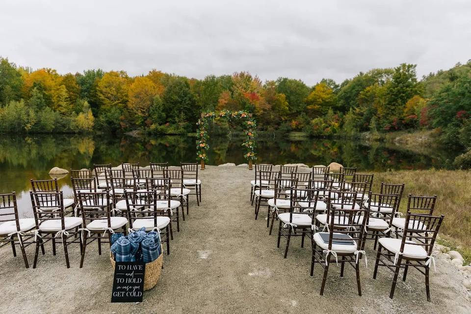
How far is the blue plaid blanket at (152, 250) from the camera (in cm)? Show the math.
Edges: (151, 237), (151, 262)
Physical size ≈ 33.9 cm
Size in the image = 262 - 237 = 25 px
Focal length ≈ 260 px
Distance from the camera = focal length * physical size / size in the image = 260 * 33.9 / 25 = 352.6 cm
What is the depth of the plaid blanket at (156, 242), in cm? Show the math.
Edges: (147, 233), (161, 253)
Physical size ≈ 36.0 cm
Size in the image = sqrt((161 - 147)^2 + (253 - 233)^2) = 24 px
Distance from the camera = focal length * physical size / size in the image = 260 * 36.0 / 24 = 390.0 cm
